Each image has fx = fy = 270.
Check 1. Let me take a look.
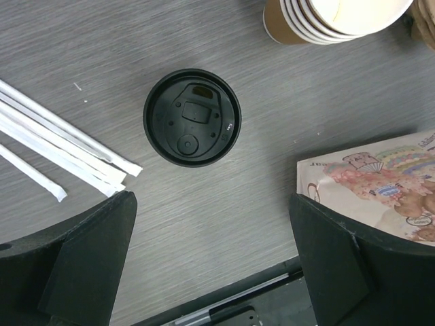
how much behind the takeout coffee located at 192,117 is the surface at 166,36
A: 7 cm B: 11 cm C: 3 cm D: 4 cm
A
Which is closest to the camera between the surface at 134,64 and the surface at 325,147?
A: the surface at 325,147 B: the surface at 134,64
B
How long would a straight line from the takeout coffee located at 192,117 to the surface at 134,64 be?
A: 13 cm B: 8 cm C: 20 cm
A
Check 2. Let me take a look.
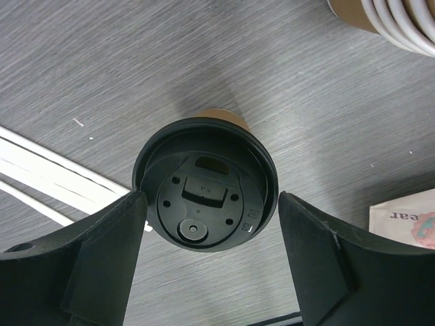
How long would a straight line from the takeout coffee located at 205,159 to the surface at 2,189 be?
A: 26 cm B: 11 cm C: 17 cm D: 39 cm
A
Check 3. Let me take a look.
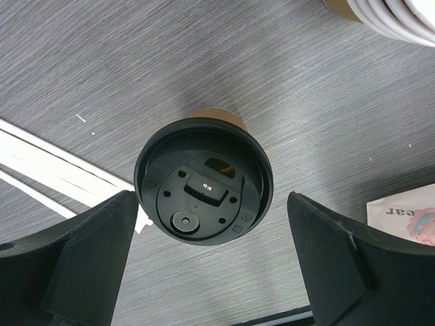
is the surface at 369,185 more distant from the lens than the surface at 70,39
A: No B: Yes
B
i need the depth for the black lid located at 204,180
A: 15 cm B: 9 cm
A
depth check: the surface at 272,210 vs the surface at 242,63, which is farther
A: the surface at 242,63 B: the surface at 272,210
B
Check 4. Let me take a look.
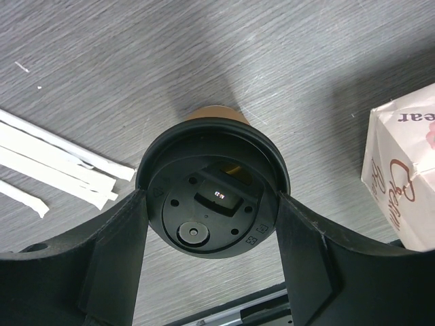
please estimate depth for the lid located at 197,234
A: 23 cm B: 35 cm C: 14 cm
C
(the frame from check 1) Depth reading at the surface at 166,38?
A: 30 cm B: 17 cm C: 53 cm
A
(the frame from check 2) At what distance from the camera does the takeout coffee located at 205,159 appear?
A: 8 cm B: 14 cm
B
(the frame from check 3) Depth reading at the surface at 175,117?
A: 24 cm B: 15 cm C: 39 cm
A
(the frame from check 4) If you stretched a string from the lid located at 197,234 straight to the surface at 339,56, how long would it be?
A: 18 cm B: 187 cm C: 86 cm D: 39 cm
A
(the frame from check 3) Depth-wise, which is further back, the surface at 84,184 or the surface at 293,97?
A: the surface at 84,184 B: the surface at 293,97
A
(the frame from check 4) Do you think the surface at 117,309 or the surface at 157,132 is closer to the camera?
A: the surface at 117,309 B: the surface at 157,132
A
